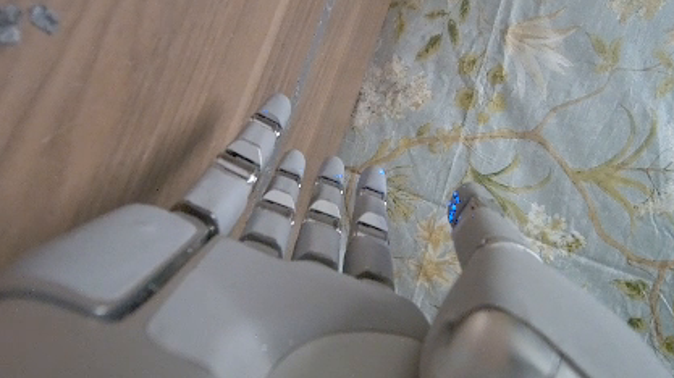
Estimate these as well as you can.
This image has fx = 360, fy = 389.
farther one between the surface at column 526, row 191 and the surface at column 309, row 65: the surface at column 526, row 191
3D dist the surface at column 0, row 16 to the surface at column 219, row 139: 12.1 cm
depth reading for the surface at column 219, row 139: 20.8 cm
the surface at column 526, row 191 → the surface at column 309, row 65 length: 36.2 cm
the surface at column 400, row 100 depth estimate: 54.6 cm
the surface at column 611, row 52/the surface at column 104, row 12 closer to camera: the surface at column 104, row 12
